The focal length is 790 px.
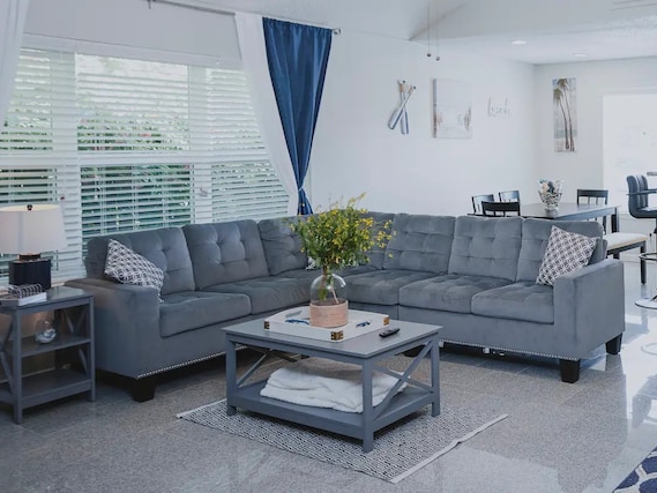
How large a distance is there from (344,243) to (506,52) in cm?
604

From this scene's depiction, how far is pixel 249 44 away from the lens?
21.2ft

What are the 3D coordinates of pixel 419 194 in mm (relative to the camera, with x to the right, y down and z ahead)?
(975, -555, 8475)

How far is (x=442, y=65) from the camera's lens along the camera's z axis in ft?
28.6

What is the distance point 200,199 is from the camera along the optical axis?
6268 mm

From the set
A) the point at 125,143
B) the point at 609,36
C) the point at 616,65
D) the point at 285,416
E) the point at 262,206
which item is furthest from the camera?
the point at 616,65

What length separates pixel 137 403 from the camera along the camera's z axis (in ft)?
15.0

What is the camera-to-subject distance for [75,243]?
5.34m

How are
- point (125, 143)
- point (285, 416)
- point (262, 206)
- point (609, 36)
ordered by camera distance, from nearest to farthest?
point (285, 416) → point (125, 143) → point (262, 206) → point (609, 36)

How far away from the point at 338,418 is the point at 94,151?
2763 millimetres

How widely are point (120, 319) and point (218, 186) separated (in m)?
2.07

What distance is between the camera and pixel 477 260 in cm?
575

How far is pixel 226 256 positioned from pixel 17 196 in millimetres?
1496

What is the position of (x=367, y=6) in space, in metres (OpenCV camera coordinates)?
(0.35, -2.16, 7.13)

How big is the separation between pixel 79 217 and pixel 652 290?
209 inches

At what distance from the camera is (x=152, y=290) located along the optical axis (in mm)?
4615

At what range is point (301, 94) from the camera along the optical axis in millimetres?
6869

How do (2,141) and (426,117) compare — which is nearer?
(2,141)

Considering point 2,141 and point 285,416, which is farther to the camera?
point 2,141

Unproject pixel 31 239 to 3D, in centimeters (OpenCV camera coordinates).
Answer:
(-167, -4, 442)

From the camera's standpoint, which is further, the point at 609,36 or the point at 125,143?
the point at 609,36

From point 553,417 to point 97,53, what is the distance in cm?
373

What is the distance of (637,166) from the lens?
33.2ft
